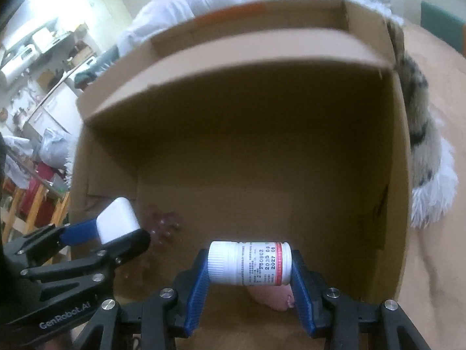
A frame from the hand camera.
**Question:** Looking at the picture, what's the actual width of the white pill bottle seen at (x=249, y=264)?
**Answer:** 2.5 centimetres

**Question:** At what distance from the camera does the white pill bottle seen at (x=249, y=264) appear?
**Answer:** 10.3 centimetres

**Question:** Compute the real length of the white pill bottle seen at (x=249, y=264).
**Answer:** 4.5 centimetres

